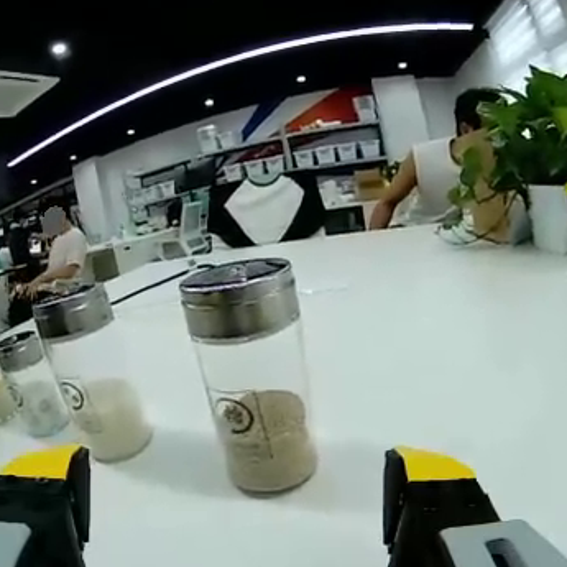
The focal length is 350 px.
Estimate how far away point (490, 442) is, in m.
0.153
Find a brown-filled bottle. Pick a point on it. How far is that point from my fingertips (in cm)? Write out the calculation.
Where the fingertips would meet: at (264, 440), depth ≈ 12.8 cm
Brown-filled bottle: at (248, 377), depth ≈ 15.1 cm
Forward = object depth - fingertip depth = 15.1 - 12.8 = 2.3 cm
Right of the fingertips ≈ -0.5 cm
Down from the fingertips ≈ -2.1 cm
Distance = sqrt(forward^2 + right^2 + down^2) = sqrt(2.3^2 + (-0.5)^2 + (-2.1)^2) = 3.2 cm
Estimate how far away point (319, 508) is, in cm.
15.2
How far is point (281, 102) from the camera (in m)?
4.629
